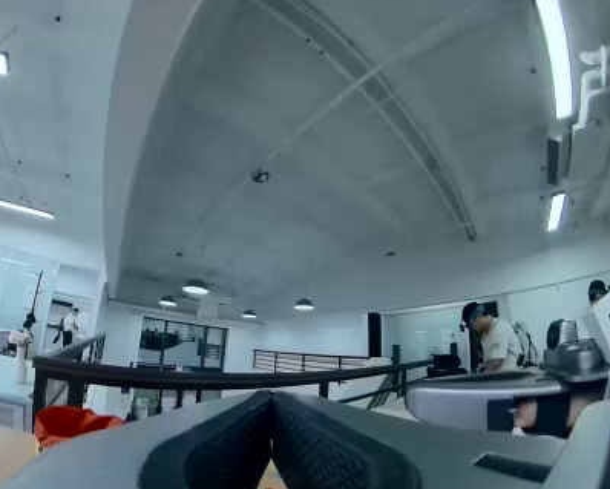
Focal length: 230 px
### How far from the camera would you say point (322,459) is?
Point (322,459) appears at a camera distance of 5.9cm.

### By how much does the camera's distance to point (445,170) exceed its distance to point (229,383)?
The difference in camera distance, point (445,170) minus point (229,383), is 204.1cm.

### For this image, determine the depth of point (308,66).
Point (308,66) sits 198.6cm from the camera.

### Who is nearer to the camera, point (172,429) or point (65,377)?
In the comparison between point (172,429) and point (65,377), the closer to the camera is point (172,429).

### How far is point (163,445) from me, looking through this camera?
The depth at point (163,445) is 4.4cm.

### What is the true 3D distance from point (322,459) to point (163,445)?
A string stretched from point (322,459) to point (163,445) would measure 5.3cm.

